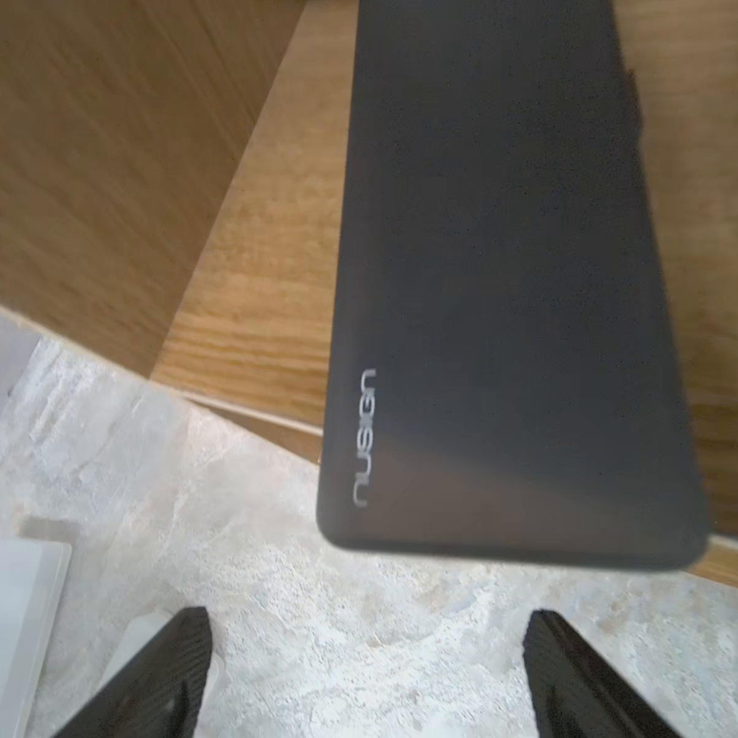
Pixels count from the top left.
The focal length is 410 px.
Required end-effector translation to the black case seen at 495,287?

2.8 centimeters right, 6.4 centimeters up, 3.1 centimeters forward

